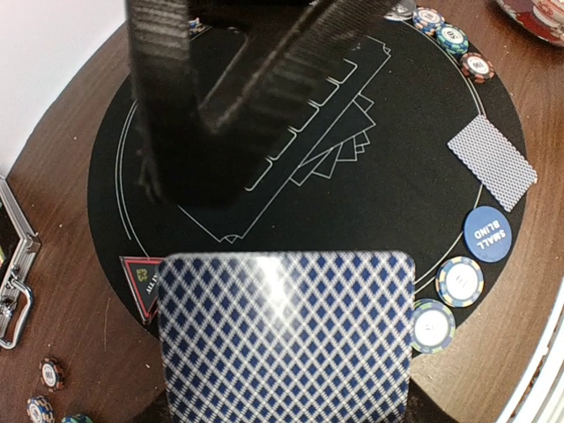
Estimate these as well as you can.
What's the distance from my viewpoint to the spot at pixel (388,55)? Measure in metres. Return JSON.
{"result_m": 0.276}
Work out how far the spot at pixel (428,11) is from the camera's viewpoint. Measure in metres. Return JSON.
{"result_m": 0.279}
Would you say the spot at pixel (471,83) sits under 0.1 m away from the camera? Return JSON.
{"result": false}
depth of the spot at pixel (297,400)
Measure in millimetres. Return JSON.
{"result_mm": 64}
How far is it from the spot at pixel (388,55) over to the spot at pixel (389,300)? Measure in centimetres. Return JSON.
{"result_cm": 30.0}
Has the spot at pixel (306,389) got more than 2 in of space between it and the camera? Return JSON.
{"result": true}
